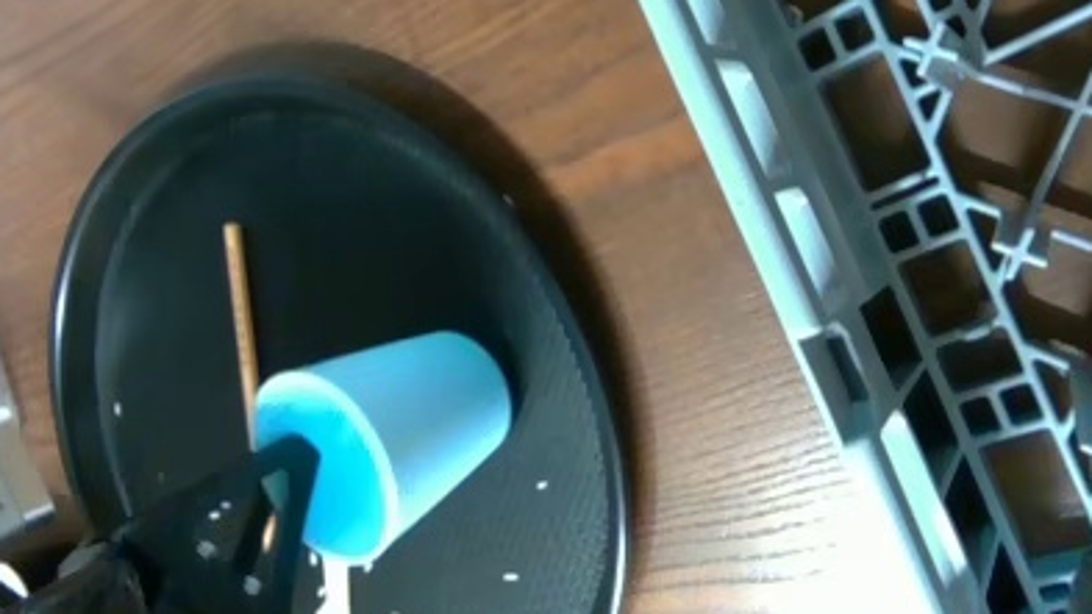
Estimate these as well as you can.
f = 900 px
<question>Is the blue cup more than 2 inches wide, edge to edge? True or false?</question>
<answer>True</answer>
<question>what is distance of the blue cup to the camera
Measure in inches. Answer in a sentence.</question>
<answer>The blue cup sits about 13.0 inches away.</answer>
